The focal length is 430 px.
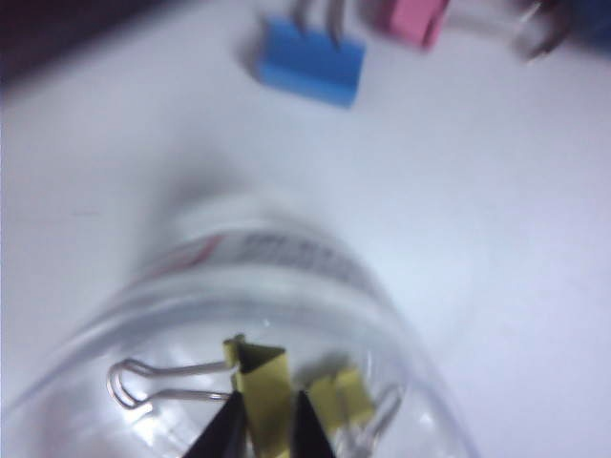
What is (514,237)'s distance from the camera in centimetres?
13.6

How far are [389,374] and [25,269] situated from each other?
0.118 meters

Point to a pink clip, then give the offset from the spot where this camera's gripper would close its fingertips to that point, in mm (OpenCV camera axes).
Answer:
(412, 19), offset (35, -92, 17)

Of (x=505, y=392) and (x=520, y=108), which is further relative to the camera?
(x=505, y=392)

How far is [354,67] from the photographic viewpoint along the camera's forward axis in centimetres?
11.6

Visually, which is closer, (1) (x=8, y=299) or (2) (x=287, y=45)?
(2) (x=287, y=45)

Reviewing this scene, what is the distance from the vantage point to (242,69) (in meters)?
0.120

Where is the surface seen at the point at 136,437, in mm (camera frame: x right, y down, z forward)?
(-56, 66, 138)

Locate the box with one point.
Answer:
(287, 259)

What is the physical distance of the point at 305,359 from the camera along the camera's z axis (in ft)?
0.458

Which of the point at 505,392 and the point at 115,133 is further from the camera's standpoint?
the point at 505,392

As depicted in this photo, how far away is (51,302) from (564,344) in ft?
0.549

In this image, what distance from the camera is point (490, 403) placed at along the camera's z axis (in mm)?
151

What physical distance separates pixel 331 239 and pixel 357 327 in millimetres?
29

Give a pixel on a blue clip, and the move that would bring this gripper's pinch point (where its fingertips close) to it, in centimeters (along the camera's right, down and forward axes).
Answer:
[310, 65], offset (0.9, -8.1, 1.9)

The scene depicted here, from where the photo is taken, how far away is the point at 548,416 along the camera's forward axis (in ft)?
0.503

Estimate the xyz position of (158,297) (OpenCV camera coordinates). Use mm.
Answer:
(-45, 19, 126)

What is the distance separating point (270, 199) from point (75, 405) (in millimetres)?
86

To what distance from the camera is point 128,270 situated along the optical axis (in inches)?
5.29

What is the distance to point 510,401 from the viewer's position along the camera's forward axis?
151 millimetres
